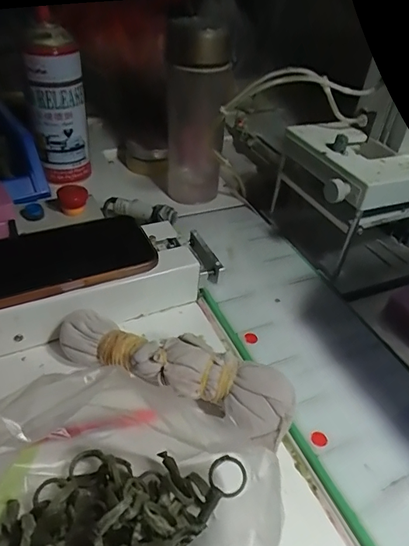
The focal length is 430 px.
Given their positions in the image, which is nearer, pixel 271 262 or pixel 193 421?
pixel 193 421

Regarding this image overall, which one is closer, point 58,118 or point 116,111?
point 58,118

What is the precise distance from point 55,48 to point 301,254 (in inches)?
13.23

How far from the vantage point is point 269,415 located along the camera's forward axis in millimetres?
281

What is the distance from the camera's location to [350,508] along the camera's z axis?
26.2 centimetres

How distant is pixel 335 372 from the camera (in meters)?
0.34

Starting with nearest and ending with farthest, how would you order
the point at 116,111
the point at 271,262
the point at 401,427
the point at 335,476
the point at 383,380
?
the point at 335,476 < the point at 401,427 < the point at 383,380 < the point at 271,262 < the point at 116,111

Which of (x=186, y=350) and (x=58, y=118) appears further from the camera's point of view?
(x=58, y=118)

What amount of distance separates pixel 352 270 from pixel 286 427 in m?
0.20

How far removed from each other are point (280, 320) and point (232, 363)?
9.6 centimetres

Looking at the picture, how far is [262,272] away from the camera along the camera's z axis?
0.43m

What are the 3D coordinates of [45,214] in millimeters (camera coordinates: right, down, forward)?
(-157, -58, 427)

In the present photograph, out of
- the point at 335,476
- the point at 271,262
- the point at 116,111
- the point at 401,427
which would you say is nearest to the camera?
the point at 335,476

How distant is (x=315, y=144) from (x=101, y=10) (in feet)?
1.52

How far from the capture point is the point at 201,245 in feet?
1.35

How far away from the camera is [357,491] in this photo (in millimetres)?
271

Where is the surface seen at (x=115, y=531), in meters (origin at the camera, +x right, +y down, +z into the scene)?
(-0.046, 0.135, 0.226)

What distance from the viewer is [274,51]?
39.09 inches

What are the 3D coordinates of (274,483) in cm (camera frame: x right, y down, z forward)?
(3.1, 9.3, 19.0)

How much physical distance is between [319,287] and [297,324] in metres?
0.06

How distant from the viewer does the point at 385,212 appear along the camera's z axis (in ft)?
1.30

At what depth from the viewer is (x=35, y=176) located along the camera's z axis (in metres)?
0.44

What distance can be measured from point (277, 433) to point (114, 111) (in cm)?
55.1
